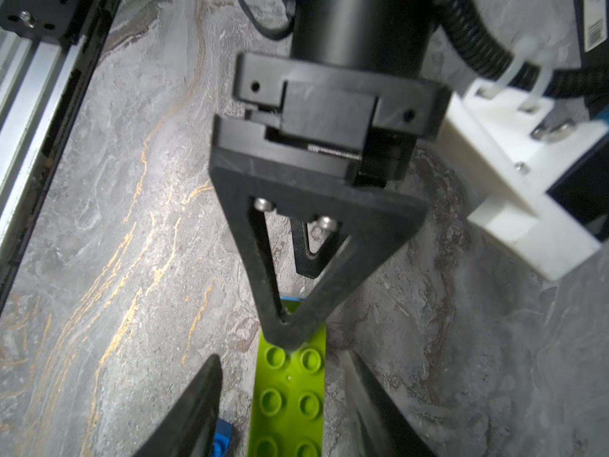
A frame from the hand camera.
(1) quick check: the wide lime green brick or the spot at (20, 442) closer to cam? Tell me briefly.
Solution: It looks like the wide lime green brick is nearer.
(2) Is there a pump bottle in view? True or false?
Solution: false
